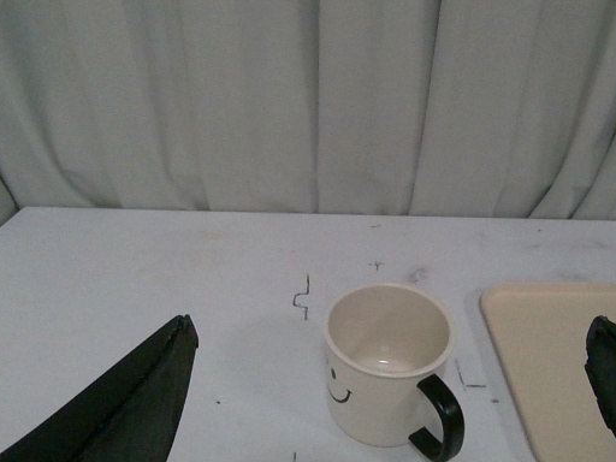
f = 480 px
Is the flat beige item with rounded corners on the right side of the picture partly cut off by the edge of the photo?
Yes, it runs past the edge of the photo.
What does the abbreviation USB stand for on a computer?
Universal Serial Bus
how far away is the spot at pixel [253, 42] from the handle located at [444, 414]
15.1 inches
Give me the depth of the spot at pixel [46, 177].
24.3 inches
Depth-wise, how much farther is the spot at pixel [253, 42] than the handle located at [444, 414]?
7.6 inches
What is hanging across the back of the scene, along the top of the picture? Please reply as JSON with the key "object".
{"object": "curtain"}
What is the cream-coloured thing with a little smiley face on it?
It is a mug with a black handle.
